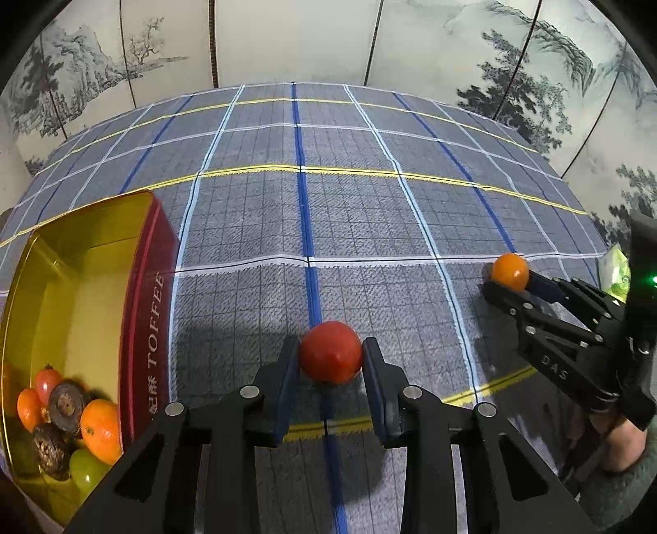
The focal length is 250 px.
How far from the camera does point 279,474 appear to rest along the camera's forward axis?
0.10m

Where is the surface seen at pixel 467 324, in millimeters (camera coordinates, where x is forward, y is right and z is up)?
(164, 101, -34)

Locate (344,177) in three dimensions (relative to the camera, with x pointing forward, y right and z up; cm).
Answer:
(23.1, 1.5, 9.7)

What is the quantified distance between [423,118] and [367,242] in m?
0.33

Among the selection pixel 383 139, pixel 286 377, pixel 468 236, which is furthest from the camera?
pixel 383 139

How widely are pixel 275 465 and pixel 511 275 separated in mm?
205

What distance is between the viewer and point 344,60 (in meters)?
0.57

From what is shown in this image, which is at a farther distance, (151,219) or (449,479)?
(151,219)

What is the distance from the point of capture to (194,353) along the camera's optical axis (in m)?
0.13

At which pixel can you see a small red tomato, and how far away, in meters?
(331,351), 0.105 meters

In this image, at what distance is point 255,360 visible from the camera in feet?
0.44

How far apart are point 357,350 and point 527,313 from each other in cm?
11.9

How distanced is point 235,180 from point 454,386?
0.25 meters

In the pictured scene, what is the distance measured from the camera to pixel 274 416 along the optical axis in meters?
0.07

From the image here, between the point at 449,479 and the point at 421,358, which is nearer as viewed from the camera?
the point at 449,479

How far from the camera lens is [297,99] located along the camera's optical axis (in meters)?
0.34

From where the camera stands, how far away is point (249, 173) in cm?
22.0

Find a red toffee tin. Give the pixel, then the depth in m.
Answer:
(141, 312), 0.106 m

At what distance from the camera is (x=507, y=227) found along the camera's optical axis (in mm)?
229
